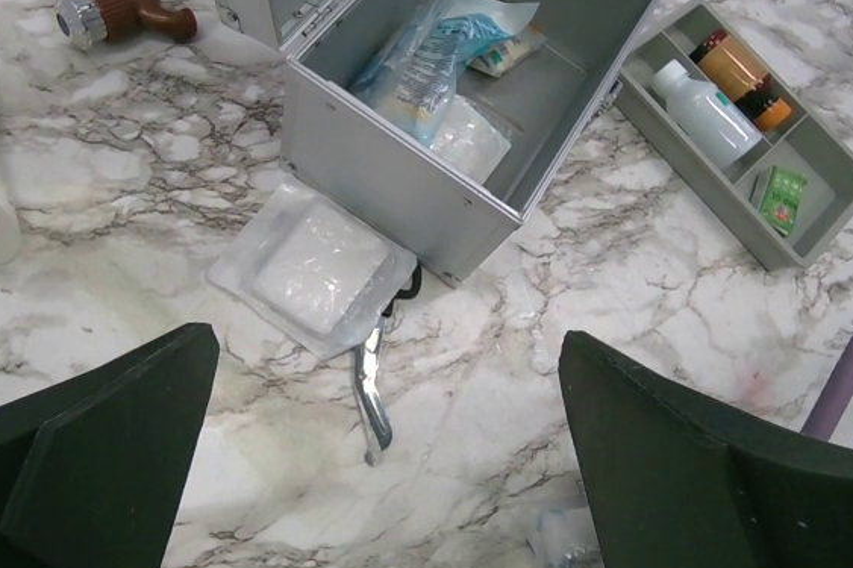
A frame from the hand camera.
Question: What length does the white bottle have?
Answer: about 0.099 meters

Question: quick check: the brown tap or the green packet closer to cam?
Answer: the brown tap

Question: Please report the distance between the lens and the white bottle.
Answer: about 0.493 meters

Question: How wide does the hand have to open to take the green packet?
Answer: about 0.036 meters

